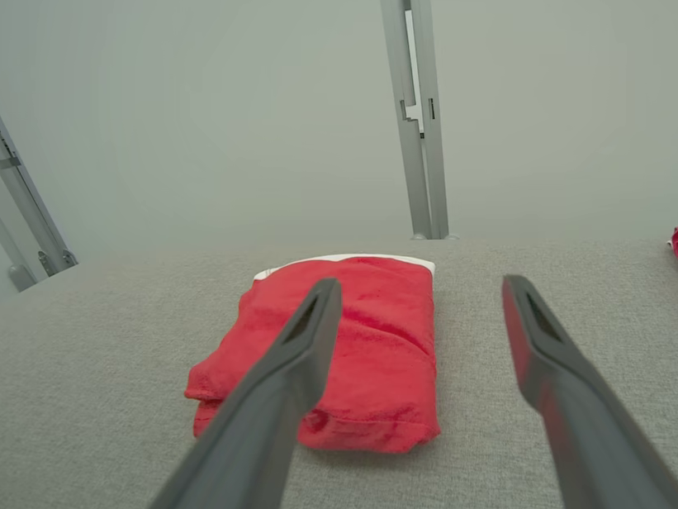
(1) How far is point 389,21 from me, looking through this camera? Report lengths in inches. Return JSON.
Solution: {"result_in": 26.7}
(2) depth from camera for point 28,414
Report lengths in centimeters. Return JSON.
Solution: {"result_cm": 35.7}
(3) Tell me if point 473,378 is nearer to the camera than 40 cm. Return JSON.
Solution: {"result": true}
